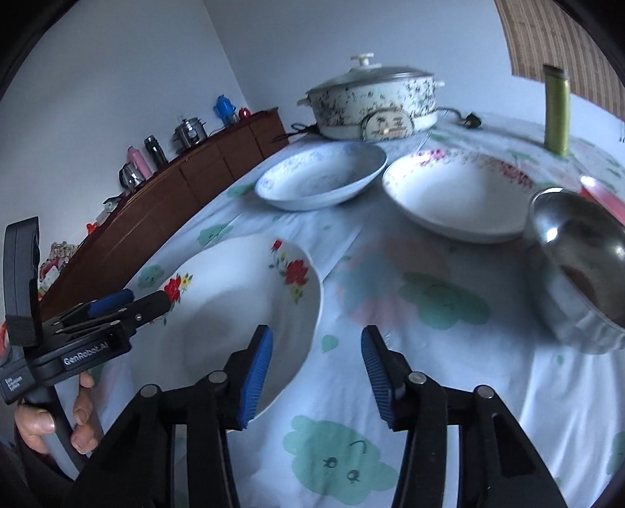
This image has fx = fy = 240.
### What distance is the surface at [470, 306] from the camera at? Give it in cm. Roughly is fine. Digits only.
14

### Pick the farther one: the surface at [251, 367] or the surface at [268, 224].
surface at [268, 224]

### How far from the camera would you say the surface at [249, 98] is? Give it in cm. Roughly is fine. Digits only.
210

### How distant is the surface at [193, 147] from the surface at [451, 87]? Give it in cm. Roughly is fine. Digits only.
204

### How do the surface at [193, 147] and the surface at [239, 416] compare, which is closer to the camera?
surface at [239, 416]

